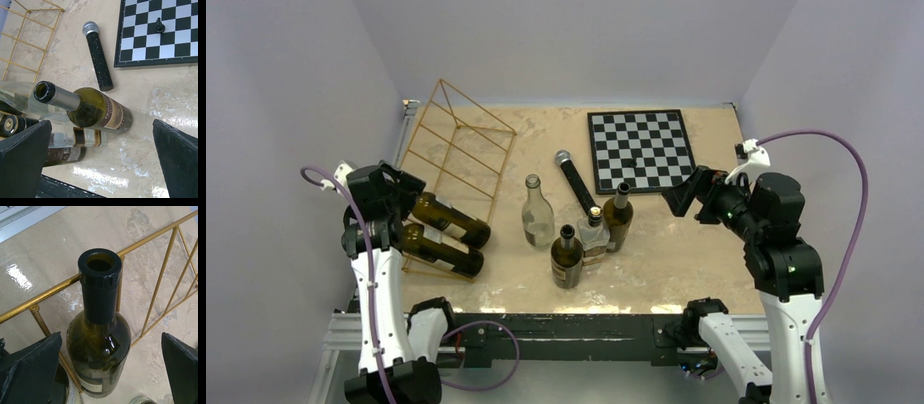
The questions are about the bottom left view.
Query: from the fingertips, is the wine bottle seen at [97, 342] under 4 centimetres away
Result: yes
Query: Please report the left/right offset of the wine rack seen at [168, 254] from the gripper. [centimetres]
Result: right 6.9 centimetres
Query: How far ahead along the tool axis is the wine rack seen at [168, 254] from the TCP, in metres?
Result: 0.118 metres
